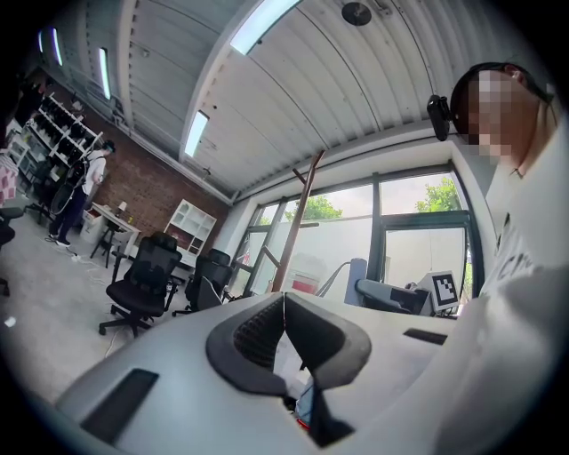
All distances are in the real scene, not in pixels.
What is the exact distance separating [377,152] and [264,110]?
153.3 centimetres

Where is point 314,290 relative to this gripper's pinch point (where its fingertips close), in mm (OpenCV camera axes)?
(200, 376, 755)

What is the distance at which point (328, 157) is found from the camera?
5.463 ft

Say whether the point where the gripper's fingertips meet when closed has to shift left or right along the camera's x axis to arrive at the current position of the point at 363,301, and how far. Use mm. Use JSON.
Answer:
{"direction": "right", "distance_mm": 134}

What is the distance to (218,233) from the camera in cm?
362.2

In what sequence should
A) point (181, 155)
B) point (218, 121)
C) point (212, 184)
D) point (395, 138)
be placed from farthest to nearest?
point (212, 184) → point (181, 155) → point (218, 121) → point (395, 138)

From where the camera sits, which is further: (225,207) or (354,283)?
(225,207)

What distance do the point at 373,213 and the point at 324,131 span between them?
4.045 ft

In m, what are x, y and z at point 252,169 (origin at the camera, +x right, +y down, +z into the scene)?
(-0.685, -1.259, 2.696)

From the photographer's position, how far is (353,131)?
1361mm

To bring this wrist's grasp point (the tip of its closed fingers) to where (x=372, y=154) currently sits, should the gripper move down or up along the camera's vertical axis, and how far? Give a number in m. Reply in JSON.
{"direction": "up", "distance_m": 0.926}

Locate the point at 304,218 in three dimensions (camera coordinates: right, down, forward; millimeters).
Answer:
(327, -158, 2129)

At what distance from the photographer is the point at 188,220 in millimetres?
2934

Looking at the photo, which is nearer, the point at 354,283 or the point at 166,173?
the point at 354,283

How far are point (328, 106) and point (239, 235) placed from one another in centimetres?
283.0

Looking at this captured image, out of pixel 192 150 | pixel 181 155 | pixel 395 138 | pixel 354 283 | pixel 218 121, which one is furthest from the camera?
pixel 181 155

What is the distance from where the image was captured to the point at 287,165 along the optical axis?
2.312m

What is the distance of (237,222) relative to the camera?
2.998m

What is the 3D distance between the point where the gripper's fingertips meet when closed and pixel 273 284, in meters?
0.359

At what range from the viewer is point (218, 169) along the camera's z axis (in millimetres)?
3020

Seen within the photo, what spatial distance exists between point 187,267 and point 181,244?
60.0 cm

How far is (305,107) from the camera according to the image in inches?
51.08

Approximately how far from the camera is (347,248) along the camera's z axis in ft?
4.678

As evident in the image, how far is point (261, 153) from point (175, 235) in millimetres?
2828

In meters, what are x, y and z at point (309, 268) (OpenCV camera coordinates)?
(0.177, 0.282, 0.892)

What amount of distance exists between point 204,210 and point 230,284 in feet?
7.005

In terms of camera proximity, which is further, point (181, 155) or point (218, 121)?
point (181, 155)
